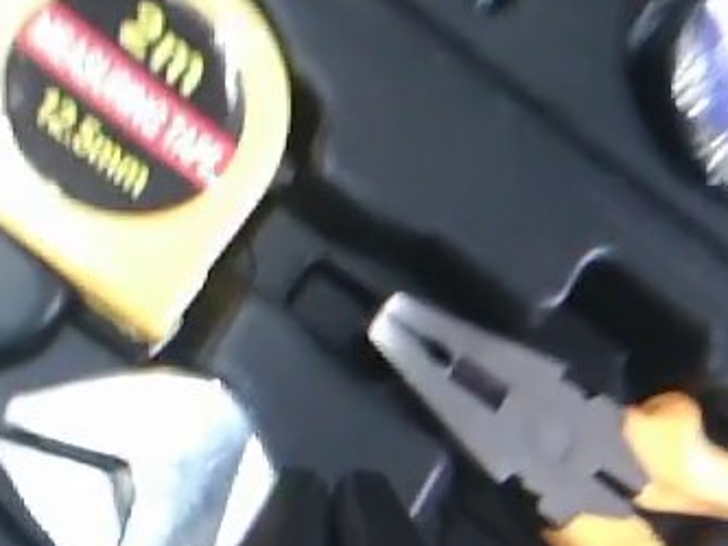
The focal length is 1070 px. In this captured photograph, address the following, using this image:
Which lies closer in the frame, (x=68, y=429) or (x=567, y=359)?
(x=68, y=429)

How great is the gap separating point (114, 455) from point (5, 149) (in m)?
0.06

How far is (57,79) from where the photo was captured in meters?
0.18

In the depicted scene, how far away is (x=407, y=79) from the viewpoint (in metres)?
0.20

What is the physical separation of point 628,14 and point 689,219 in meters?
0.04

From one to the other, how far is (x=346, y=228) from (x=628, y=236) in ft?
0.18

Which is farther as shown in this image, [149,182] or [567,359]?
[567,359]

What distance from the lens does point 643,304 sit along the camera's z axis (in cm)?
21.9

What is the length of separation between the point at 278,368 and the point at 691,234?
90 millimetres

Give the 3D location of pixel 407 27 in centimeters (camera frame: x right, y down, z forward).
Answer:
(0.8, -4.7, 20.7)

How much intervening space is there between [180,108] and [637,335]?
0.342ft

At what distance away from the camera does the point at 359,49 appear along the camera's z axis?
0.662 feet

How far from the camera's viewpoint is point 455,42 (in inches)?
8.28

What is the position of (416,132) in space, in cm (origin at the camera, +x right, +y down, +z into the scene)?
(1.0, -2.7, 20.4)

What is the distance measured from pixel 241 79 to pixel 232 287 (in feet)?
0.12

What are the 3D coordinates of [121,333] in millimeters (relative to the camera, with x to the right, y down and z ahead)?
(-44, 11, 193)

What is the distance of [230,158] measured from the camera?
0.19m

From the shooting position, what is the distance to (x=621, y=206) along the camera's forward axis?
0.22 m

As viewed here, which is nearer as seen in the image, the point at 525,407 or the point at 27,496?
the point at 27,496

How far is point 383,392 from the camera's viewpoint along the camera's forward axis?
0.20 m

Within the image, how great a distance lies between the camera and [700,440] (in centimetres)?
22.0
